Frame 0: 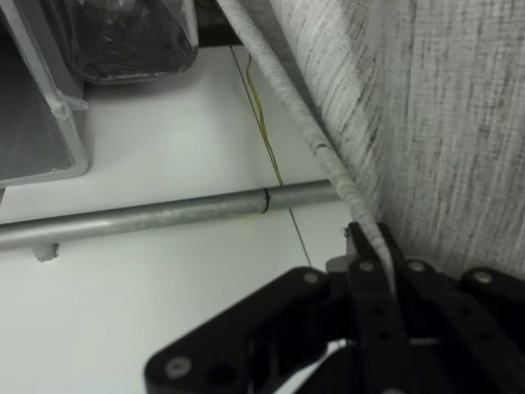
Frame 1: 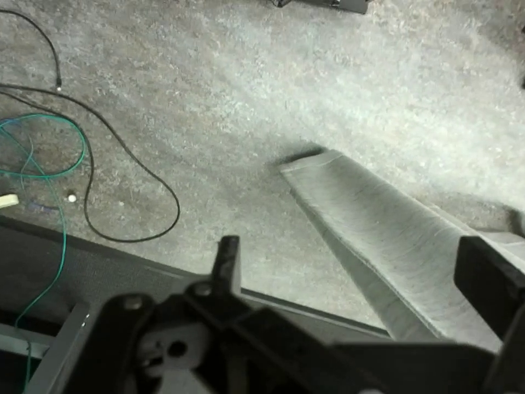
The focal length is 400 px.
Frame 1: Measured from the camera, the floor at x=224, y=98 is 1.229 meters away.
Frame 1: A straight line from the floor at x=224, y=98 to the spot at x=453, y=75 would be 0.740 meters long.
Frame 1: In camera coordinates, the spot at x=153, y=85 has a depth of 1.195 meters.
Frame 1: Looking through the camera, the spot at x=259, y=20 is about 1.174 meters away.
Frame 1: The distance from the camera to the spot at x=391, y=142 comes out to 1.329 meters.
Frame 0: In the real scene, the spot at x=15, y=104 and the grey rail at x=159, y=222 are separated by 0.571 meters, point to point.
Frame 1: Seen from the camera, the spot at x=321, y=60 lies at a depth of 1.227 meters.
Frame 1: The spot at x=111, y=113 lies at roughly 1.206 meters from the camera.
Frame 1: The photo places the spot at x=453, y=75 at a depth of 1.286 meters.
